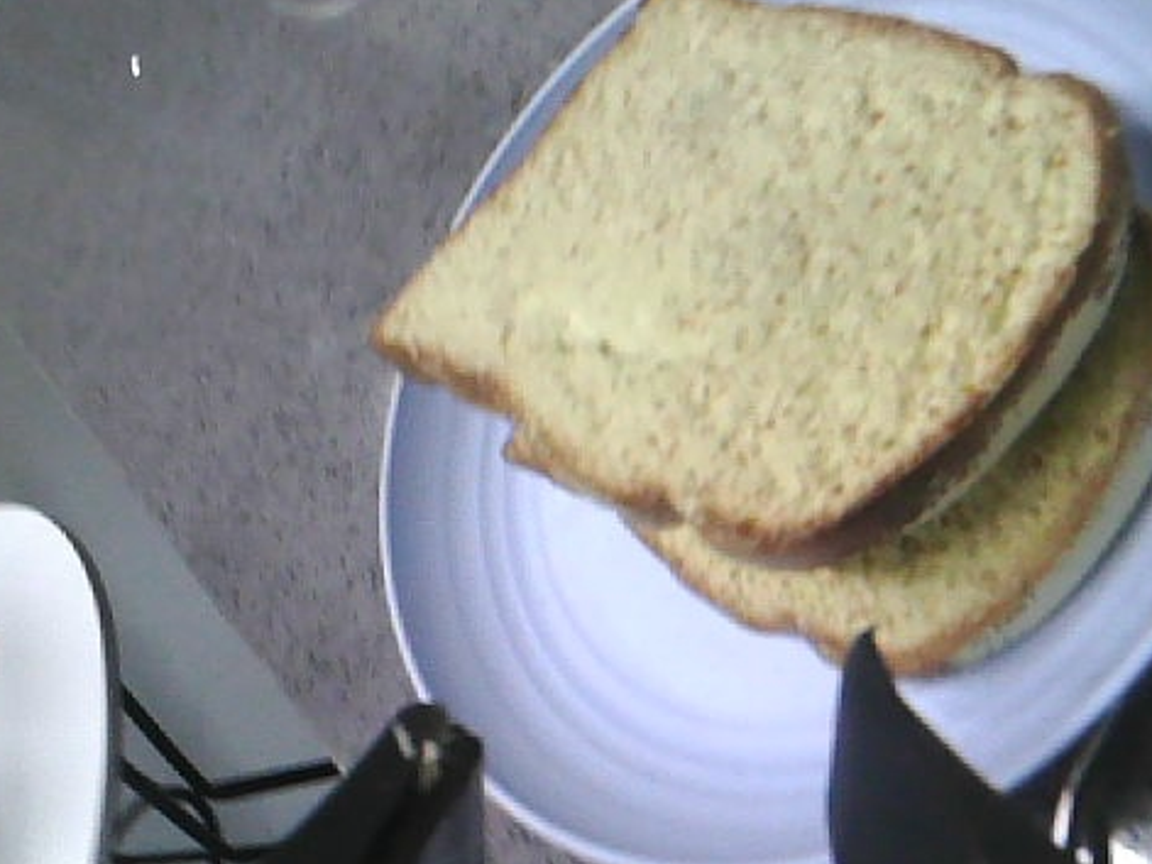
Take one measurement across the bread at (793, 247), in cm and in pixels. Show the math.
Actual span ≈ 10.2 cm
Opposite edges: (588, 490), (967, 42)
Span in the image = sqrt((967 - 588)^2 + (490 - 42)^2) = 587 px
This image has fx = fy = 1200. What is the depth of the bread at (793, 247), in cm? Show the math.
Distance = focal length * actual span / span in the image = 1200 * 10.2 / 587 = 20.9 cm
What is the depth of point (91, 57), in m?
0.649
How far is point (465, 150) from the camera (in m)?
0.389
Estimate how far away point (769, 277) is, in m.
0.212
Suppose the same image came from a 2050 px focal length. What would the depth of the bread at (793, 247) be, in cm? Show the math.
Distance = focal length * actual span / span in the image = 2050 * 10.2 / 587 = 35.6 cm
